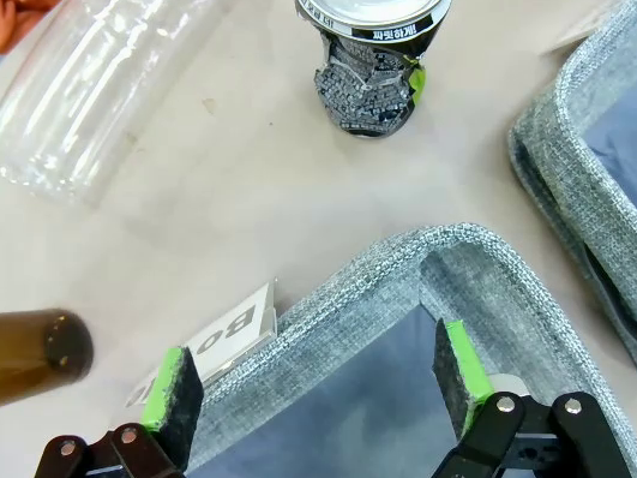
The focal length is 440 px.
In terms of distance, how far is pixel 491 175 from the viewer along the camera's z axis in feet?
0.80

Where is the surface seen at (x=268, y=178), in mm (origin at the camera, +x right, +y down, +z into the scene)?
(-30, -36, 257)

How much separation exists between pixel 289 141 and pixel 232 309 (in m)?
0.11

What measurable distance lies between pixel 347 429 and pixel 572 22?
307 millimetres

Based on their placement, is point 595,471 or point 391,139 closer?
point 595,471

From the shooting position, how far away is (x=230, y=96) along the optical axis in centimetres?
26.4

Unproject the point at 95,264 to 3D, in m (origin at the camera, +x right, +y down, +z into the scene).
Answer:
(-0.149, 0.018, 0.265)

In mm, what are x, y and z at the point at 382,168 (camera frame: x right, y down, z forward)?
(37, -41, 249)

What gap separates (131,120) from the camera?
0.889 feet

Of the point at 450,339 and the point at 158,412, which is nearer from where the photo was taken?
the point at 158,412

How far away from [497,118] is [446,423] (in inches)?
7.22

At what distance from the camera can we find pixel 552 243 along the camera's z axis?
236 millimetres

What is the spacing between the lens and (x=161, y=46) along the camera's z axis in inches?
10.53

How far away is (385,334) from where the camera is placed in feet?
0.79

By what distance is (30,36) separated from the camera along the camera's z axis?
0.954ft

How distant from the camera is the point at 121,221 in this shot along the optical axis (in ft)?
0.87

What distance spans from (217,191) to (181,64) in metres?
0.10

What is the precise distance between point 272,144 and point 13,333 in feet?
0.62

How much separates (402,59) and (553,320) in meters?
0.12

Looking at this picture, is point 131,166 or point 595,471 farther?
point 131,166

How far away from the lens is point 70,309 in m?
0.27

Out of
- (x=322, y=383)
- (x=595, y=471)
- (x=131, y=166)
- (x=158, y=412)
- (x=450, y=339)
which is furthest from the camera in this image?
(x=131, y=166)

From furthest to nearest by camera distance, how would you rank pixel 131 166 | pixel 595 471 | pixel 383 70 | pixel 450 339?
pixel 131 166 > pixel 383 70 > pixel 450 339 > pixel 595 471
